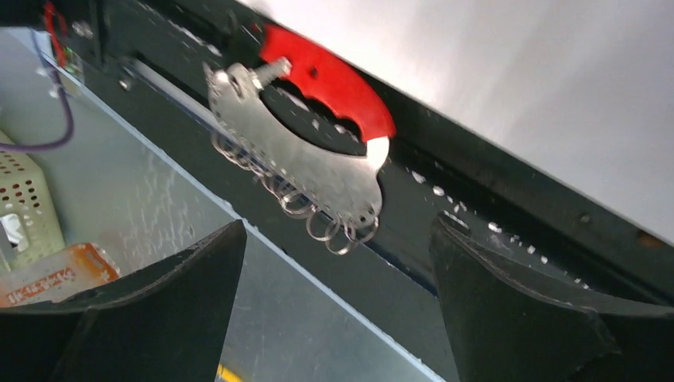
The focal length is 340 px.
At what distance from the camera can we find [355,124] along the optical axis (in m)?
0.199

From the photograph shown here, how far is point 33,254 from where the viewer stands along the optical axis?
573 millimetres

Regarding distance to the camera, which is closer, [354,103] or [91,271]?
[354,103]

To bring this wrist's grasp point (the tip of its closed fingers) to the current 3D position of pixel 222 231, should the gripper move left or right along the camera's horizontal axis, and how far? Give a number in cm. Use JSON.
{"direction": "left", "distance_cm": 4.2}

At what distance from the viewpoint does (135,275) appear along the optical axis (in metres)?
0.089

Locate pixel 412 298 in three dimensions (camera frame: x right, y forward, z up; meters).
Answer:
(0.046, 0.218, -0.068)

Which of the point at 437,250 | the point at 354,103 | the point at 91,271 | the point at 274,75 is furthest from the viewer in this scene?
the point at 91,271

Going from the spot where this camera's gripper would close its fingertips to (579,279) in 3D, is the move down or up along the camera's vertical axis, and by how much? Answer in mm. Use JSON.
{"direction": "down", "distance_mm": 25}

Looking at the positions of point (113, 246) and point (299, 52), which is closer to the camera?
point (299, 52)

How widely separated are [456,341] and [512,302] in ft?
0.147

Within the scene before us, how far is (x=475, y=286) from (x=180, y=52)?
0.851 ft

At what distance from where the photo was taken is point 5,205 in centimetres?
50.5

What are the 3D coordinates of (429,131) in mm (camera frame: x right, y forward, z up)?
(47, 180, 31)

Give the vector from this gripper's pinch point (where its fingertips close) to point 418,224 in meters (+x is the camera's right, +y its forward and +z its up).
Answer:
(0.047, 0.048, -0.002)

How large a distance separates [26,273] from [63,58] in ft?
0.981

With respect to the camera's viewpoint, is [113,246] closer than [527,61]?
No

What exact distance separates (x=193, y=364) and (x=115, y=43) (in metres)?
0.312

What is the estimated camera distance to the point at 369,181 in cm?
20.3

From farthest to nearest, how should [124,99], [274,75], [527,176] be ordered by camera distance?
[124,99], [274,75], [527,176]

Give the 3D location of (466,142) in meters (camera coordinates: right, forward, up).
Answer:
(0.064, 0.172, 0.024)

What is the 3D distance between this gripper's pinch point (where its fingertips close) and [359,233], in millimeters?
75

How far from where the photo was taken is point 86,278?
1.569ft

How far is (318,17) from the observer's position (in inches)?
7.41

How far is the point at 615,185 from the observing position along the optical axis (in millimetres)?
142

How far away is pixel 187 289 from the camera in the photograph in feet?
0.302

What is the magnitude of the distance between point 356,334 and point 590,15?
23.7cm
